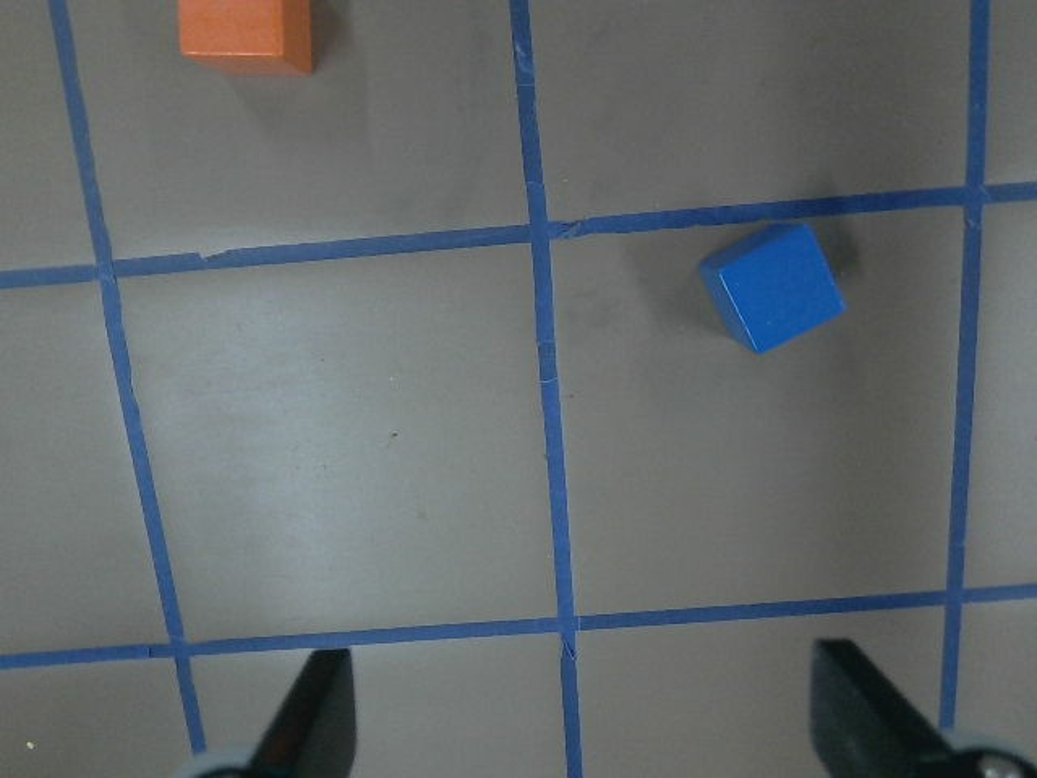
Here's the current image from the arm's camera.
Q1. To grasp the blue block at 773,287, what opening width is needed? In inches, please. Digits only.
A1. 2.3

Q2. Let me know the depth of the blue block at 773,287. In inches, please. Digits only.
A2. 14.5

